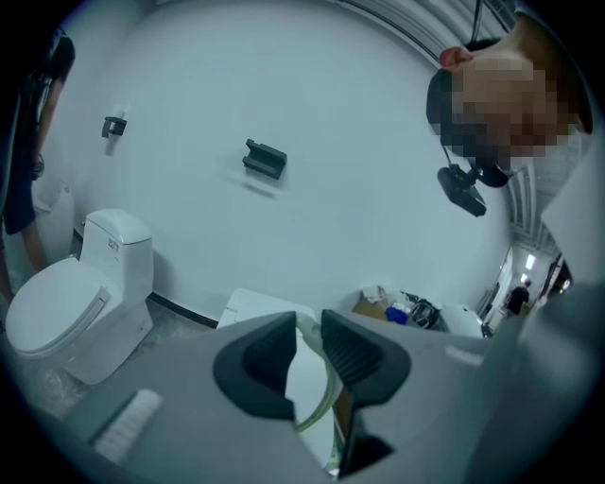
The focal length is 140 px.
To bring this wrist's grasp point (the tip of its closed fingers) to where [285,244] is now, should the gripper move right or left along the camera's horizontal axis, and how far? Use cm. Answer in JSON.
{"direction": "left", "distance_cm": 10.7}

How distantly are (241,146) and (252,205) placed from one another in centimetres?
28.5

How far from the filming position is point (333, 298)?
32.83 inches

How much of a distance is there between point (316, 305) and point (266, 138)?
944mm

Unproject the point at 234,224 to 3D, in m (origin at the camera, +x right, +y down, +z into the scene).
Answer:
(-0.340, -0.085, 0.648)

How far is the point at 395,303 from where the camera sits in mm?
677

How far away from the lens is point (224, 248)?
674mm

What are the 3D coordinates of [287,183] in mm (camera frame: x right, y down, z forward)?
(-78, -266, 622)

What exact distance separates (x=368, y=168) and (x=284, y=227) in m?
0.512

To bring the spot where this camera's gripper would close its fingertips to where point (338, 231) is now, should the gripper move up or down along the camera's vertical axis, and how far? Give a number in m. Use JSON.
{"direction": "up", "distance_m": 0.108}

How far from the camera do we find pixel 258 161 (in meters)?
0.550

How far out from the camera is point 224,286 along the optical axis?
735mm

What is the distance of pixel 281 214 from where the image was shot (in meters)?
0.659

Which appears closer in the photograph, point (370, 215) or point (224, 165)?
point (224, 165)

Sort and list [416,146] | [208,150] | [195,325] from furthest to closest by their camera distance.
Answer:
[195,325] > [416,146] > [208,150]

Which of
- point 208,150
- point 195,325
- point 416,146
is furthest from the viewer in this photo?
point 195,325

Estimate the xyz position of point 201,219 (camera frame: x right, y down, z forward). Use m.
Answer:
(-0.517, -0.111, 0.619)

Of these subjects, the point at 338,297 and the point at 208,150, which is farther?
the point at 338,297

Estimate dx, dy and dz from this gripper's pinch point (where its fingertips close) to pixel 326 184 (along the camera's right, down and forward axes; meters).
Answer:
(0.094, -0.323, 0.529)

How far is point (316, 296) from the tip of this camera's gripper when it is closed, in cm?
75.8

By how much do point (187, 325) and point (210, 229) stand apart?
0.685 meters

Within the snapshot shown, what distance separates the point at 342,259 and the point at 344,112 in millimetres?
761

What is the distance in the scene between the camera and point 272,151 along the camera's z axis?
0.495 meters

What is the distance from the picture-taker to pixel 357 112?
0.539 m

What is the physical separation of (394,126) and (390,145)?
0.123 m

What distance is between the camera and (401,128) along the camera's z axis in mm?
570
